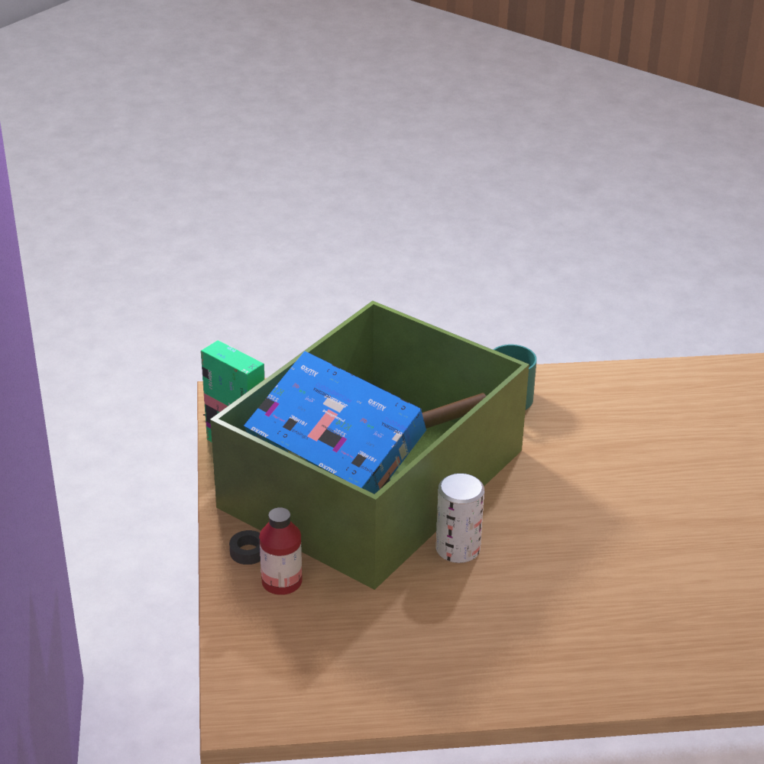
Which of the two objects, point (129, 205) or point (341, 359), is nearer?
point (341, 359)

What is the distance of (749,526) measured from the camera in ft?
7.548

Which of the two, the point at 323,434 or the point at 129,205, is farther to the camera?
the point at 129,205

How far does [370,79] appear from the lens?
5.247 metres

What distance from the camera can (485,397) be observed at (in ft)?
7.457

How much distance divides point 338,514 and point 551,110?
10.432 ft

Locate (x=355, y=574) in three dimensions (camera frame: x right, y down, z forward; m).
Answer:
(-0.038, 0.277, 2.190)

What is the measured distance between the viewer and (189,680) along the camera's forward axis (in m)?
2.997

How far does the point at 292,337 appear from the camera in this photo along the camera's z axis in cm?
396.8

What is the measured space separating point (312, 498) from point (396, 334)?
0.415 metres

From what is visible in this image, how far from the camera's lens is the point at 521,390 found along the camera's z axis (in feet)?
7.729

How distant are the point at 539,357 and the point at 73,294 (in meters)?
1.272

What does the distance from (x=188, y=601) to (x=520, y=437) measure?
3.436 ft

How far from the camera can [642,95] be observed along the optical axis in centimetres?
516.9

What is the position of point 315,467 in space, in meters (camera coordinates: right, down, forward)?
(-0.094, 0.120, 2.136)

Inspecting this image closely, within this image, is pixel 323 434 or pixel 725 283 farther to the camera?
pixel 725 283

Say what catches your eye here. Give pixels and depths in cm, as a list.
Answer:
- box (338,422): 221.1 cm

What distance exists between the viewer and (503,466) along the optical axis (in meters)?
2.404
